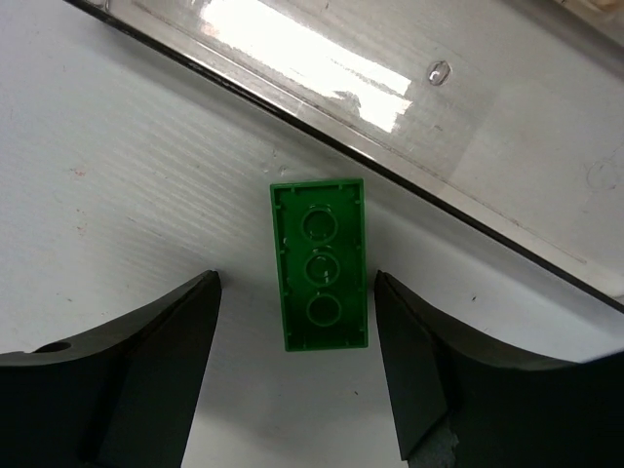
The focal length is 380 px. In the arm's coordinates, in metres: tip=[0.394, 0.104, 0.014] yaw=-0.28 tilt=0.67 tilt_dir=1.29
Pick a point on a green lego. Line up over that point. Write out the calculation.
Green lego: pixel (317, 214)
Going straight down, the gripper lands at: (296, 282)
Offset right in the image ≈ 0.008 m
Offset up in the image ≈ 0.028 m
Image right, in the arm's axes = (cos(yaw), sin(yaw)) = (cos(-0.28), sin(-0.28)) = (0.961, -0.276)
Image up, in the arm's axes = (-sin(yaw), cos(yaw)) = (0.276, 0.961)
Move = offset right × image right + offset up × image up = 0.008 × (0.961, -0.276) + 0.028 × (0.276, 0.961) = (0.015, 0.025) m
Target = tip + move = (0.394, 0.104) + (0.015, 0.025) = (0.409, 0.129) m
Distance to move = √(0.015² + 0.025²) = 0.029 m
Lined up already (within 0.02 m)? 0.029 ≥ 0.02, so no
